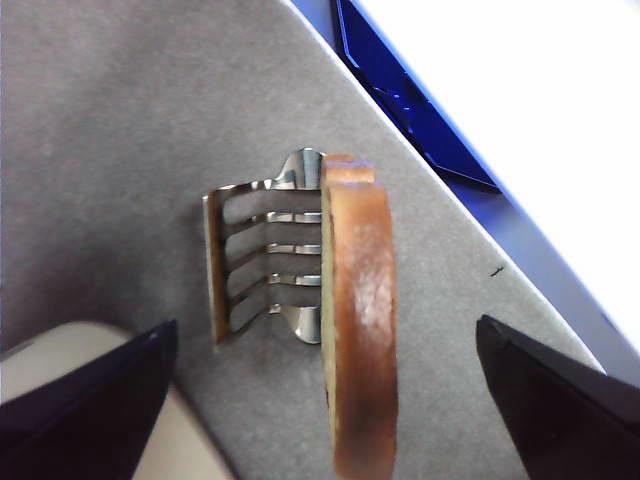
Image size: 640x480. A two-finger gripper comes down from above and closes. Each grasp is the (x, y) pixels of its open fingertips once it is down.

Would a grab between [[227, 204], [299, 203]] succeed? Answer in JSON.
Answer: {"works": false, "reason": "finger_hits_object"}

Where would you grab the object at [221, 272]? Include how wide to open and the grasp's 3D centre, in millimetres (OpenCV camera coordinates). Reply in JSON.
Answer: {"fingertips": [[204, 257], [256, 259]], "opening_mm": 29, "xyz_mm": [-52, 10, 243]}

